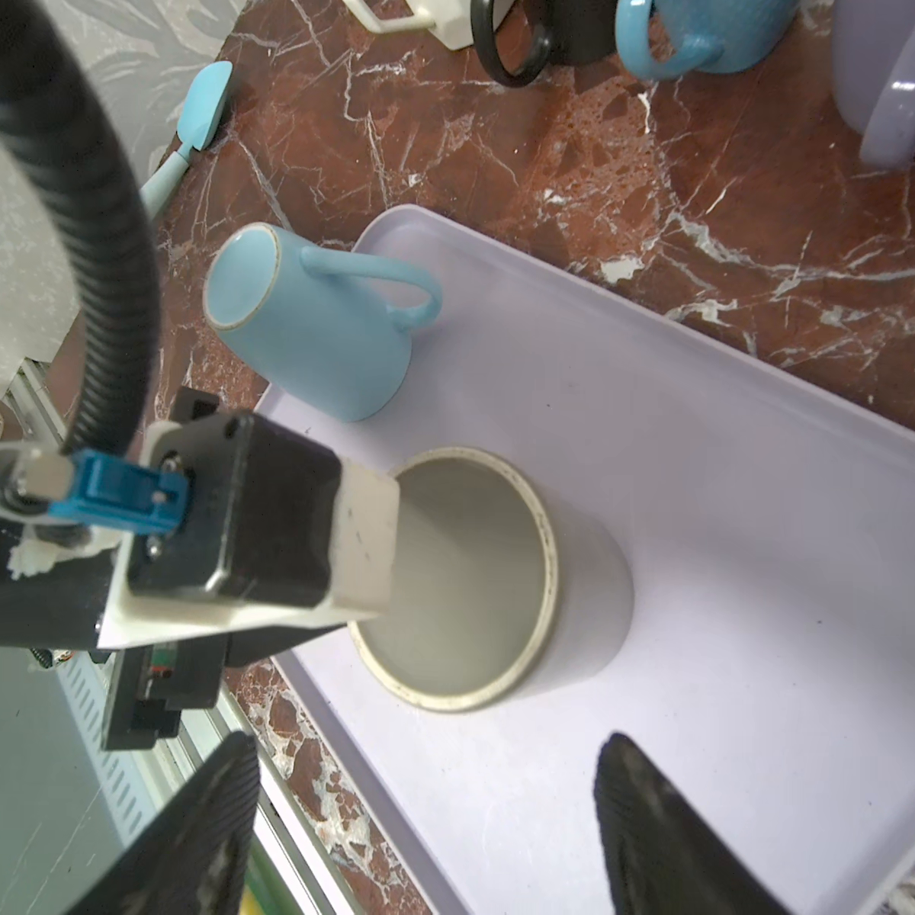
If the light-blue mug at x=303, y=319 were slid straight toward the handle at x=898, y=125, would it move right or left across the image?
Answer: right
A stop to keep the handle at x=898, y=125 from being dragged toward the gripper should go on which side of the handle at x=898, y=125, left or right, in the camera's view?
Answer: left
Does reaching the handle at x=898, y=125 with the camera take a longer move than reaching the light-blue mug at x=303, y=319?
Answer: no
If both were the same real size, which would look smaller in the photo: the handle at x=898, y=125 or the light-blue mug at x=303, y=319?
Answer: the light-blue mug
